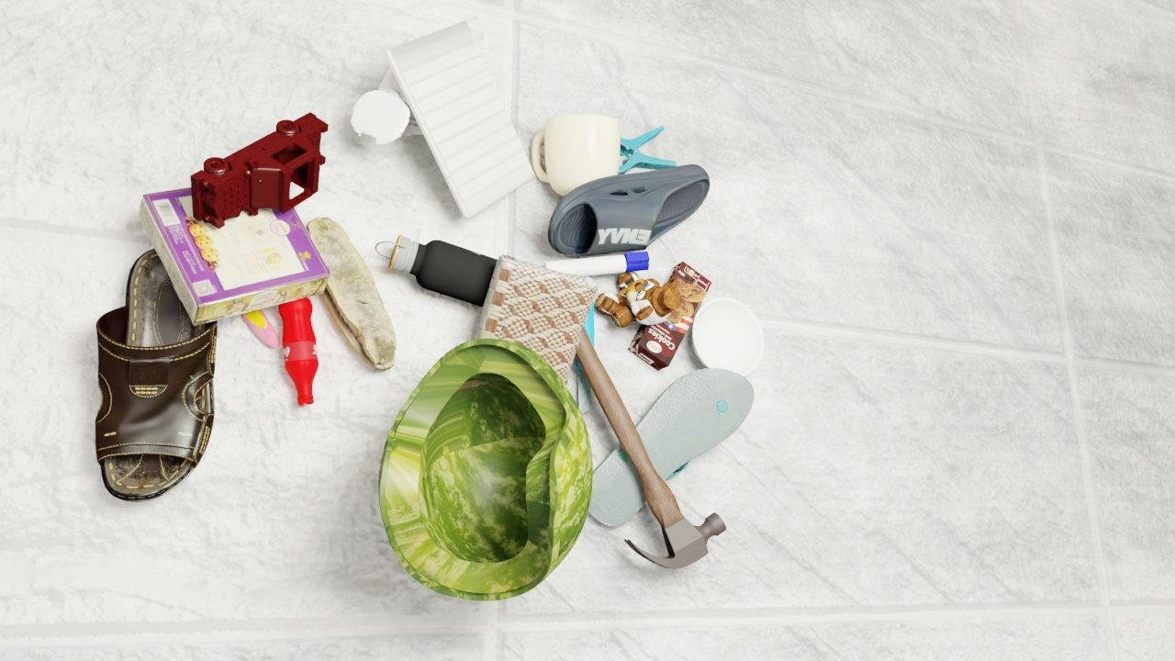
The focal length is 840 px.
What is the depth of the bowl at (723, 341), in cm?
114.2
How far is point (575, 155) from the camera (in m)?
1.046
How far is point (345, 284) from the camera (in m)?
0.943
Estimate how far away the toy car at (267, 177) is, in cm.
89.8
